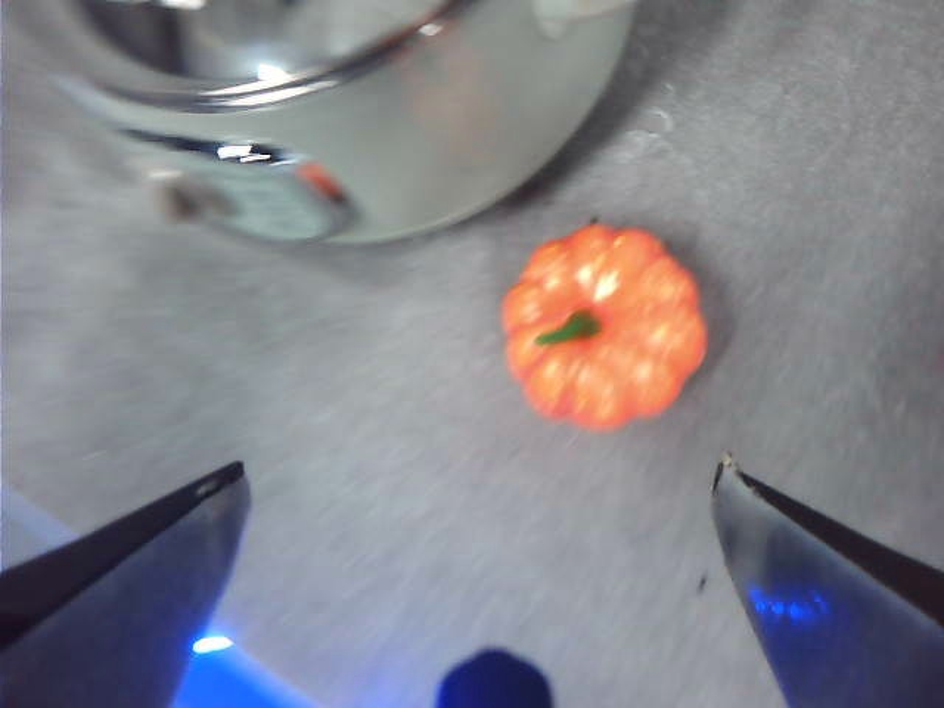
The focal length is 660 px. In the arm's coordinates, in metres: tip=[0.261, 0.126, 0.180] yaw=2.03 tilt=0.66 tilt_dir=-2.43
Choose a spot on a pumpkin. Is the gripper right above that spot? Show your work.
Pumpkin: at (605, 325)
Going straight down, the gripper lands at: (552, 510)
Gap right in the picture ≈ 0.026 m
Gap up in the picture ≈ 0.068 m
Picture right, in the arm's axes = (cos(yaw), sin(yaw)) = (cos(2.03), sin(2.03)) = (-0.443, 0.896)
Picture up, in the arm's axes = (-sin(yaw), cos(yaw)) = (-0.896, -0.443)
Move = gap right · picture right + gap up · picture up = 0.026 · (-0.443, 0.896) + 0.068 · (-0.896, -0.443) = (-0.072, -0.007) m
Target = tip + move = (0.261, 0.126) + (-0.072, -0.007) = (0.189, 0.119) m
Length of the move = √((-0.072)² + (-0.007)²) = 0.072 m
Lined up (within 0.02 m)? 0.072 ≥ 0.02, so no
